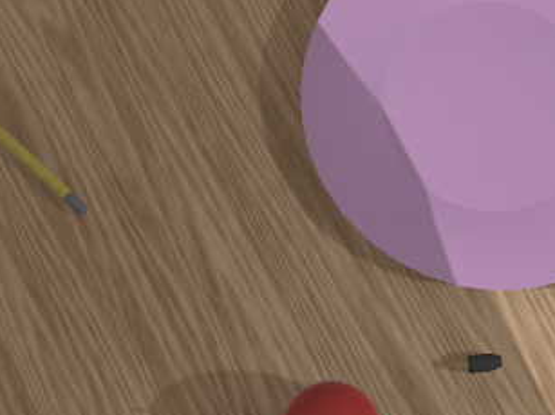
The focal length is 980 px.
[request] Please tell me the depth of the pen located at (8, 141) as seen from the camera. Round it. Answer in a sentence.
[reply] The camera's distance to the pen located at (8, 141) comes out to 65 centimetres.
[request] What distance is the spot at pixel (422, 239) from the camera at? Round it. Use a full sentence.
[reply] The spot at pixel (422, 239) is at a depth of 62 centimetres.
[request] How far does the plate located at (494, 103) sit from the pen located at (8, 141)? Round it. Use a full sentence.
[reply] A string stretched from the pen located at (8, 141) to the plate located at (494, 103) would measure 32 centimetres.
